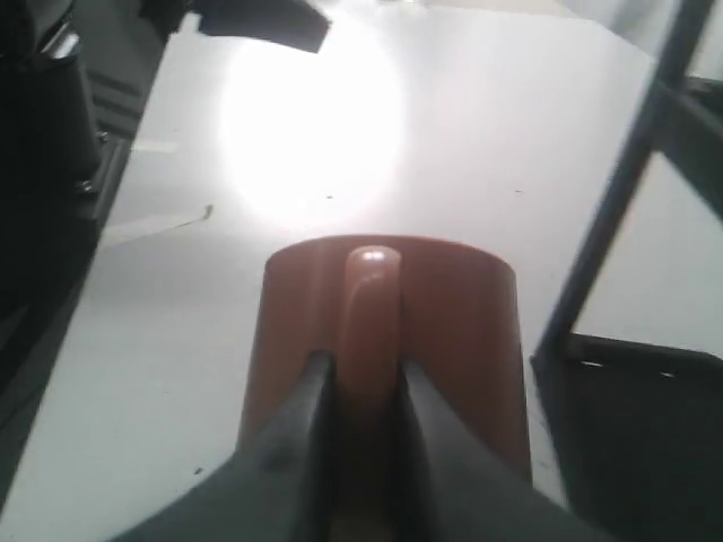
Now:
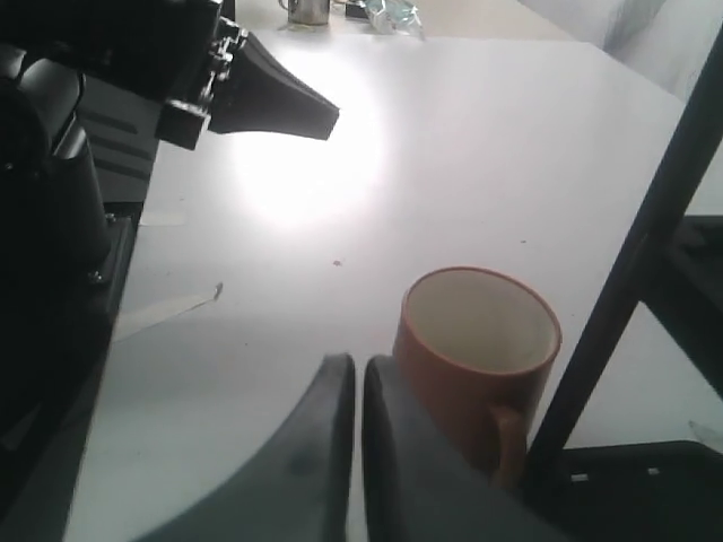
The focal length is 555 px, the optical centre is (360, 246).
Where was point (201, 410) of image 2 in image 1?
[185, 313]
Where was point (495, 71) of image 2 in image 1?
[499, 41]
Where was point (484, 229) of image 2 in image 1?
[478, 177]
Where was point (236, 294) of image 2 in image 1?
[226, 216]
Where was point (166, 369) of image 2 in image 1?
[152, 276]
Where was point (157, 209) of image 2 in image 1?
[151, 137]
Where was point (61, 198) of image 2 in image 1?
[54, 98]
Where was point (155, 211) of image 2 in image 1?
[148, 139]
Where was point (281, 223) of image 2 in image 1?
[276, 157]
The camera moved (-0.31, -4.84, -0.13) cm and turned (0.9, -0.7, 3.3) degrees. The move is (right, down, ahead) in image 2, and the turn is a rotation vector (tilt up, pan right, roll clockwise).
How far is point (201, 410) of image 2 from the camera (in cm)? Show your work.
Same point in image 1: (185, 313)
Lens distortion: small
Corrected for the turn = (185, 313) rotated by (-0.9, 0.7, -3.3) degrees = (196, 331)
Disparity in y = 331 − 410 = -79 px
Pixels from centre = 331 − 246 = 85 px
Depth = (focal length × move down − pixels from centre × move ahead) ÷ disparity = (555 × (-4.84) − 85 × (-0.13)) ÷ (-79) = (-2686.2 − (-11.05)) ÷ (-79) = -2675.15 ÷ (-79) = 33.9 cm
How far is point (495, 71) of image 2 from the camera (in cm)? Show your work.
Same point in image 1: (499, 41)
Lens distortion: small
Corrected for the turn = (499, 41) rotated by (-0.9, 0.7, -3.3) degrees = (494, 42)
Disparity in y = 42 − 71 = -29 px
Pixels from centre = 42 − 246 = -204 px
Depth = (focal length × move down − pixels from centre × move ahead) ÷ disparity = (555 × (-4.84) − (-204) × (-0.13)) ÷ (-29) = (-2686.2 − 26.52) ÷ (-29) = -2712.72 ÷ (-29) = 93.5 cm
